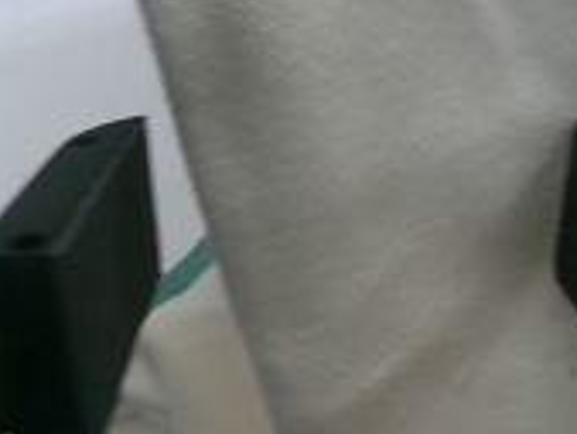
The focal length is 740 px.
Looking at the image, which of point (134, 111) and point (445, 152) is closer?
point (445, 152)

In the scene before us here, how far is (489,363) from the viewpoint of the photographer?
0.12m

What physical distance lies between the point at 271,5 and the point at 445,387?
0.07 metres

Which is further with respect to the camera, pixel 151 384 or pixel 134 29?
pixel 134 29

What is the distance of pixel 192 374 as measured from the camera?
0.600 ft

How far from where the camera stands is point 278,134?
3.98 inches

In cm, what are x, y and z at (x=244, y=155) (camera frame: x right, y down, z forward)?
(-0.6, -0.8, 10.2)

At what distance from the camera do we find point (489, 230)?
0.11m

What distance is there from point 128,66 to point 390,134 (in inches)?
10.02

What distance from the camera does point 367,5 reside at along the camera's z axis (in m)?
0.10

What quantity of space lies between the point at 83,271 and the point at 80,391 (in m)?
0.01

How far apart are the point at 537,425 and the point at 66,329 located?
96mm

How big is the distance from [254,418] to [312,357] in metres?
0.08

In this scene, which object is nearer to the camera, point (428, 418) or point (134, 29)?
point (428, 418)

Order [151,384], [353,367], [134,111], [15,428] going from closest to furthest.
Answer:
[15,428] < [353,367] < [151,384] < [134,111]

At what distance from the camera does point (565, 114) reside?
106 millimetres

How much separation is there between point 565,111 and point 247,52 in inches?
1.86

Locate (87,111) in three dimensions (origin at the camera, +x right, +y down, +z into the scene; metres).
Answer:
(-0.086, -0.045, 0.319)

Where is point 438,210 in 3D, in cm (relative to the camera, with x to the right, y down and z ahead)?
(2.4, -0.1, 11.7)

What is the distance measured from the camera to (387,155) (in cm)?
11.0

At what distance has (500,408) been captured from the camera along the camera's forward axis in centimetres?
13.0

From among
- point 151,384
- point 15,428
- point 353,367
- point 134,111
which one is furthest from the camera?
point 134,111

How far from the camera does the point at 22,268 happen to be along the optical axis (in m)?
0.07
